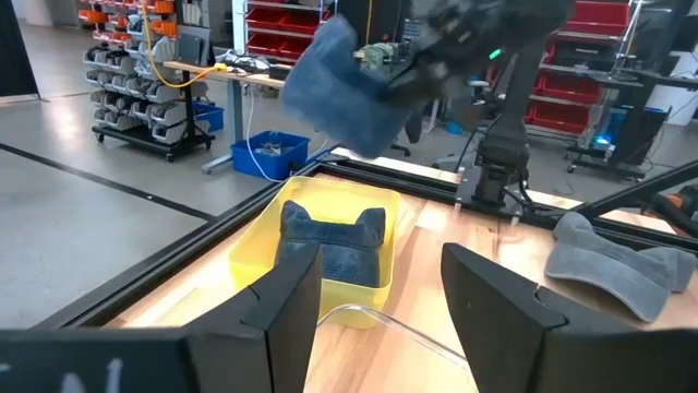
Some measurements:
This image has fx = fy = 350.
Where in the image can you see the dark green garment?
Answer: I can't see the dark green garment here.
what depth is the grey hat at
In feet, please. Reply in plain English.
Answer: As far as I can tell, the grey hat is 1.6 ft from the camera.
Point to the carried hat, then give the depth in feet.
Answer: [344, 87], 1.3 ft
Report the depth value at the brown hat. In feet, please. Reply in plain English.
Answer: This photo doesn't show any brown hat.
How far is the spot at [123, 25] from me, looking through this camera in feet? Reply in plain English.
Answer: The estimated depth of the spot at [123, 25] from the camera is 8.6 ft.
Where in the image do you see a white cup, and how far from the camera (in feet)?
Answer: This photo doesn't show any white cup.
